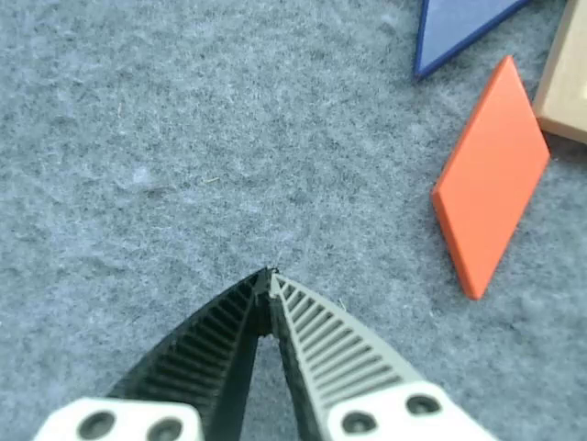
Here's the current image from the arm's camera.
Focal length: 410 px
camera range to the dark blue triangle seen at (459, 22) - 12.8cm
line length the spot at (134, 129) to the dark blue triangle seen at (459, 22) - 11.0cm
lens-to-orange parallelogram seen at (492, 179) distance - 12.4cm
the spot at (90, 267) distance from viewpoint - 13.8cm
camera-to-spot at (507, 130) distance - 12.5cm
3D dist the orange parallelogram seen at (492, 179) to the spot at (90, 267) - 13.0cm
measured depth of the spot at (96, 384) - 13.4cm
